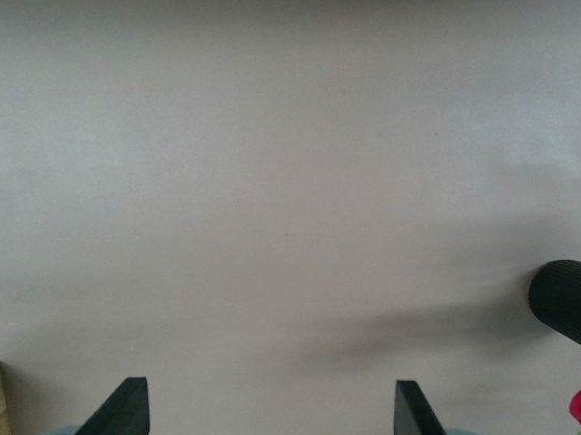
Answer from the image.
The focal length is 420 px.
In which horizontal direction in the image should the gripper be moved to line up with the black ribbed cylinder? right
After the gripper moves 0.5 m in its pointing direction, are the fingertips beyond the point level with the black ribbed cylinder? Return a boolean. true
